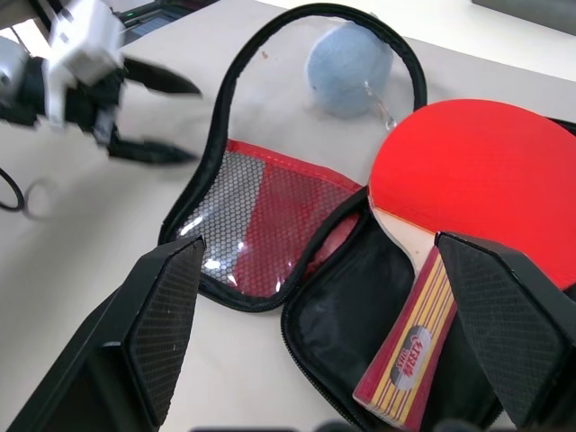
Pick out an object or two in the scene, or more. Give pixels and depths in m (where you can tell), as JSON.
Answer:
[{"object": "open soft black fabric case", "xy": [337, 328], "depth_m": 0.208}, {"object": "round red-rubber paddle", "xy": [481, 172]}]

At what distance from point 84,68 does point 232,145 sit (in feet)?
0.398

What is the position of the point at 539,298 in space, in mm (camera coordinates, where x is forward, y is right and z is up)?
(65, 47, -15)

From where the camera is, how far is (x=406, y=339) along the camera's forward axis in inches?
7.07

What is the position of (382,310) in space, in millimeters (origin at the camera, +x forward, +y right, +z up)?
(210, 59, -56)

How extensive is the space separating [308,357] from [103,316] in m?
0.155

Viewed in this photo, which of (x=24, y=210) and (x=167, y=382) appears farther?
(x=24, y=210)

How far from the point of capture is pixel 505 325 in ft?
0.239

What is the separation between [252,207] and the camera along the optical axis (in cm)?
28.3

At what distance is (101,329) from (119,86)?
27.2 centimetres

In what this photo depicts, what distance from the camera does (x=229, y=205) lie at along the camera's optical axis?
0.939ft

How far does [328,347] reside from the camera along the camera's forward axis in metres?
0.202

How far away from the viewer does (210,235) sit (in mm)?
274

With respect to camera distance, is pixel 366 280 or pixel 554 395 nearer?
pixel 554 395

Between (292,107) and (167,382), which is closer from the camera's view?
(167,382)

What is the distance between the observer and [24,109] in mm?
265

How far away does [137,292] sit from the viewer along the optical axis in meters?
0.069

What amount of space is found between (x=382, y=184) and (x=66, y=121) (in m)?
0.246
